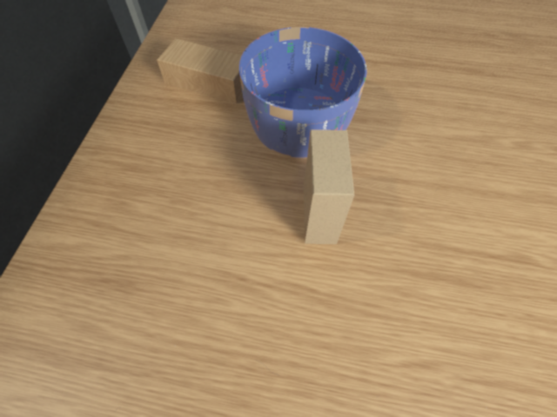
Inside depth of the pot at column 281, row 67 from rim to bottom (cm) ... 7
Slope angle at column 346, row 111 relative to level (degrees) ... 87
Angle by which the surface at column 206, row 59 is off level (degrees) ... 0
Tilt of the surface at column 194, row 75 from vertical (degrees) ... 1
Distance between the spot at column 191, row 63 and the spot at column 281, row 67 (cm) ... 10
